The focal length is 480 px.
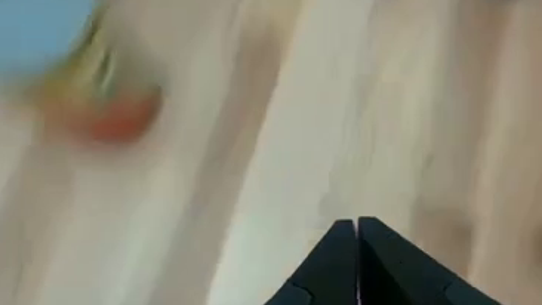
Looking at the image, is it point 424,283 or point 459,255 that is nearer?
point 424,283

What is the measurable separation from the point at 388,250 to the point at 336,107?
0.209 meters

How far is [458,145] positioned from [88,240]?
21.9 centimetres

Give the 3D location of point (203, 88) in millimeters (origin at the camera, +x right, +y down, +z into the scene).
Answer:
(-41, -40, 299)

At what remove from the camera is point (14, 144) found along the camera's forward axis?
0.976 ft

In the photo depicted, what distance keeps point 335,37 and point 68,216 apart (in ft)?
0.627

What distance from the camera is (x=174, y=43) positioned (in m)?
0.310

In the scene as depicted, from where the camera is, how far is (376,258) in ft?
0.275

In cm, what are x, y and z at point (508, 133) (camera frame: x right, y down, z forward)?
(14.2, -1.1, 27.5)

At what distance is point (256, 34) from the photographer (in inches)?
12.12

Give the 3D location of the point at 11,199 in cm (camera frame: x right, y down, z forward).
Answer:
(-14.9, 2.7, 28.7)

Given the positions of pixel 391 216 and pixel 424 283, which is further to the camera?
pixel 391 216

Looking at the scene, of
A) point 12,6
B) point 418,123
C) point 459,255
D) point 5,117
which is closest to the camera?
point 12,6

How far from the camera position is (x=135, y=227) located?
27.6 cm

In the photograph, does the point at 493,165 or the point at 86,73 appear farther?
the point at 493,165

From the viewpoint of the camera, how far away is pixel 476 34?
0.970 ft

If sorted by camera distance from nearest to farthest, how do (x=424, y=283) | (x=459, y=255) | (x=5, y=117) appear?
(x=424, y=283)
(x=459, y=255)
(x=5, y=117)

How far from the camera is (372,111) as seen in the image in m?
0.286

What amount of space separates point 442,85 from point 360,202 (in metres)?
0.090

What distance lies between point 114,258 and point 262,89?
0.129 metres

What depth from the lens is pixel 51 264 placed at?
0.273 m

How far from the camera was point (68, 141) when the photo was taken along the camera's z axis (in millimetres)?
295

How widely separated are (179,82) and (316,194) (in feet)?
0.360
